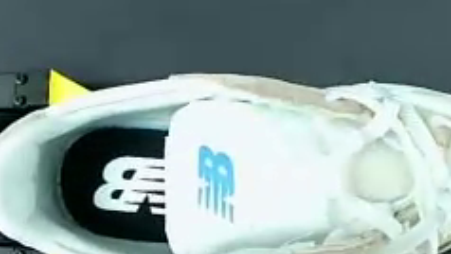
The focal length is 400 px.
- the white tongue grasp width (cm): 5.1
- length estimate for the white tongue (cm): 8.9
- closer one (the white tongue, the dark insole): white tongue
